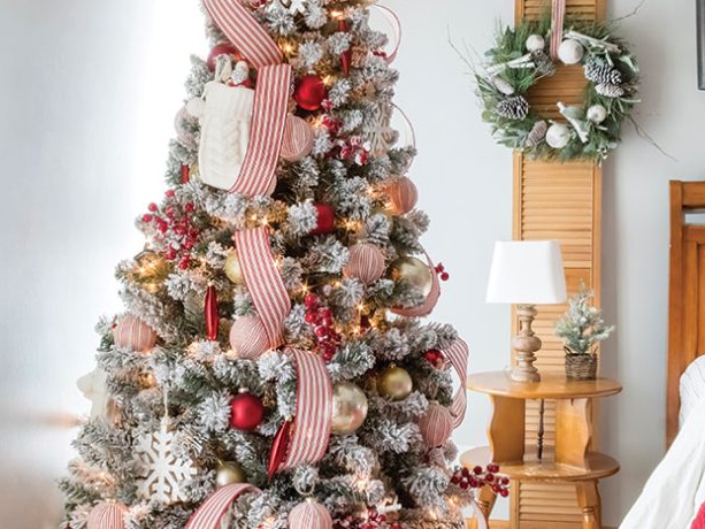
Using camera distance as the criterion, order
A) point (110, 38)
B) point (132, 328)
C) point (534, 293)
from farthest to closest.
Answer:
point (534, 293)
point (110, 38)
point (132, 328)

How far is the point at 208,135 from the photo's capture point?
1.62 m

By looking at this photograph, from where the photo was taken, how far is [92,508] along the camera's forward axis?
1.58 meters

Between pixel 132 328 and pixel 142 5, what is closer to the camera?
pixel 132 328

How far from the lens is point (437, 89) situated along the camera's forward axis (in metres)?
3.82

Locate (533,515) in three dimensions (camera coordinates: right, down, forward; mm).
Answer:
(689, 959, 3674)

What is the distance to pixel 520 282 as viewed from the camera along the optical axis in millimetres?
3246

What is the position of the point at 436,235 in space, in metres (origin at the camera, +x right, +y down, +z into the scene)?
(0.33, -0.12, 3.84)

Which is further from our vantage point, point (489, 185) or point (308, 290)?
point (489, 185)

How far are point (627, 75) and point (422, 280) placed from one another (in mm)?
2097

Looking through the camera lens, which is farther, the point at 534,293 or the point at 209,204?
the point at 534,293

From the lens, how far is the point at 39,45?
1851mm

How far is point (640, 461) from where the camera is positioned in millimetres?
3659

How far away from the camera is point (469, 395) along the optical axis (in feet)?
12.6

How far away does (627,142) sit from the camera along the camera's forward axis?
365 cm

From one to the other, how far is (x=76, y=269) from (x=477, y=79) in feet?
6.78

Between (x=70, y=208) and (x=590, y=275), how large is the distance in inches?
87.1

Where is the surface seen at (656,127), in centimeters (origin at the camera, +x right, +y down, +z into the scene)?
(115, -52, 363)

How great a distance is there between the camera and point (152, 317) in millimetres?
1633

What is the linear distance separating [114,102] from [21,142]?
479mm

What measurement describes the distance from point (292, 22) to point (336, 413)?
673 millimetres

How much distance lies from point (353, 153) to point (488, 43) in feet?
7.37

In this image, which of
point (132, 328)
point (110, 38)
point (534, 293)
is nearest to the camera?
point (132, 328)
